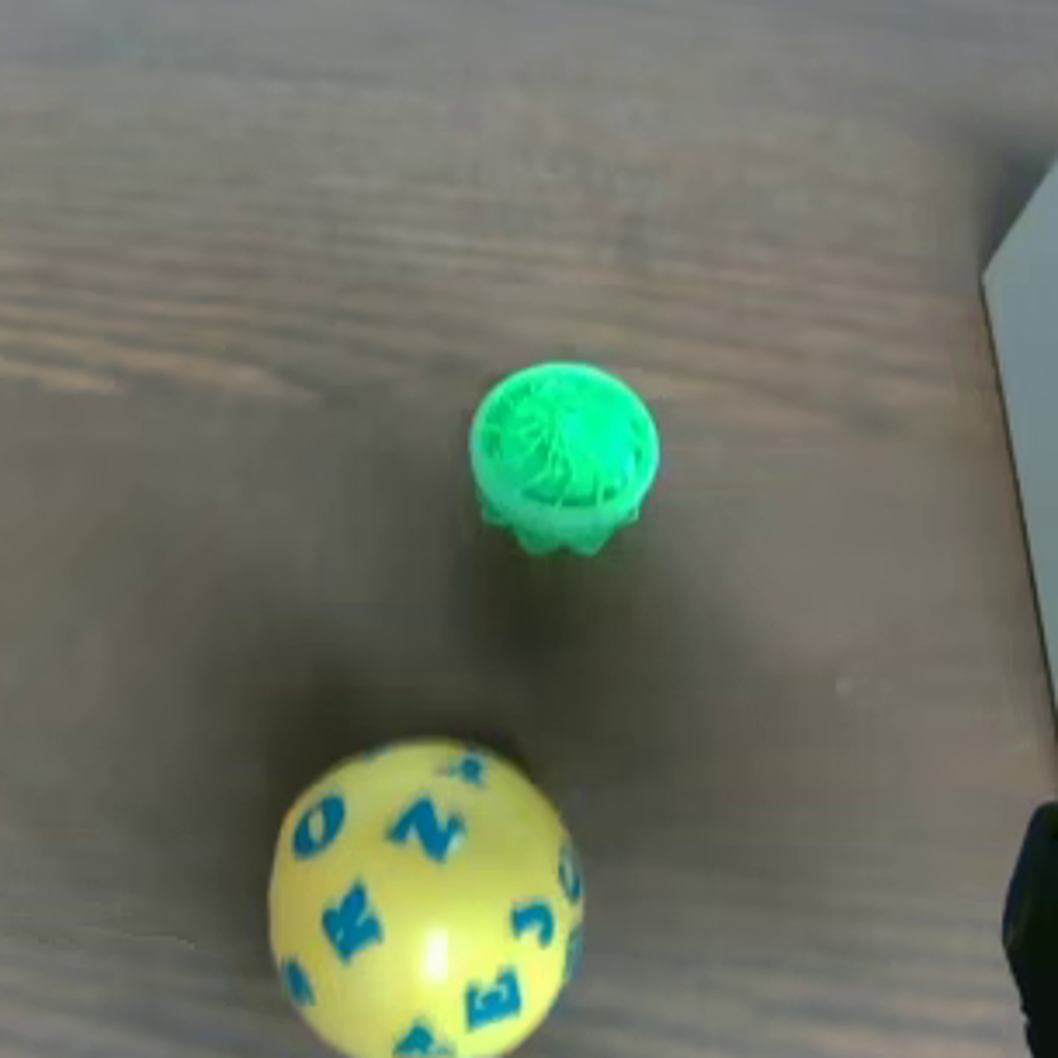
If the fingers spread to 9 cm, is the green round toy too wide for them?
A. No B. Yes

A

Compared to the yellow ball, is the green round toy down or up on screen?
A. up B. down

A

